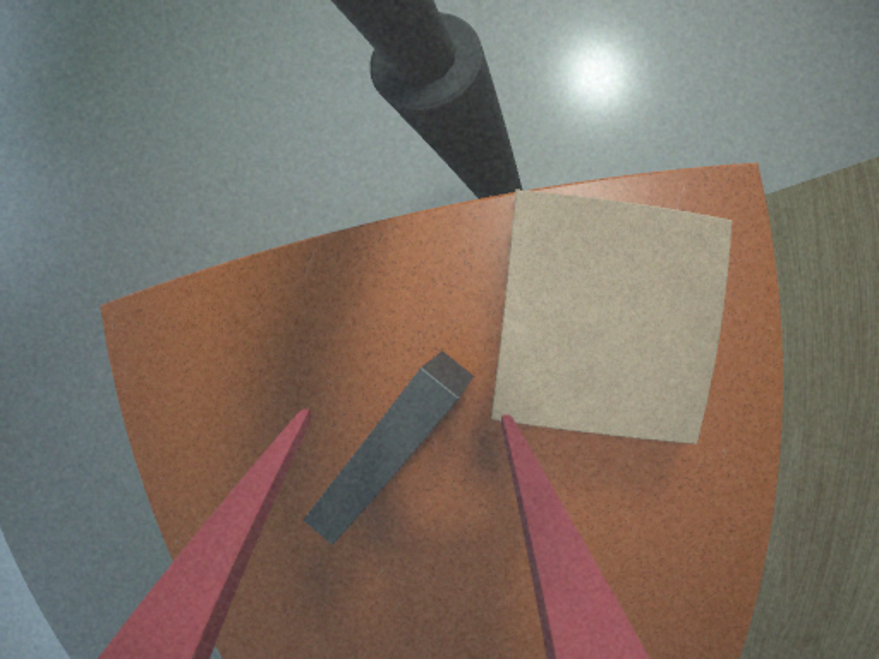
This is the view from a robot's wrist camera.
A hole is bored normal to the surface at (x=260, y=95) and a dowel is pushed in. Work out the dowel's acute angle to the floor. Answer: approximately 90°
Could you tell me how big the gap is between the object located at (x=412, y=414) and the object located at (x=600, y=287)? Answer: approximately 0.7 inches
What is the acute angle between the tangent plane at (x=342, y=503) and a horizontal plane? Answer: approximately 0°
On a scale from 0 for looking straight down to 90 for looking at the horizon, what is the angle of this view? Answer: approximately 15°
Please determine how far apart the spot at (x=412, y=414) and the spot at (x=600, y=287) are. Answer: approximately 5.9 inches
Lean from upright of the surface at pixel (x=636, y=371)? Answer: approximately 90°
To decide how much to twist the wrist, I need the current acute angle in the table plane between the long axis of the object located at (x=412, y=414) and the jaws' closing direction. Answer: approximately 54°
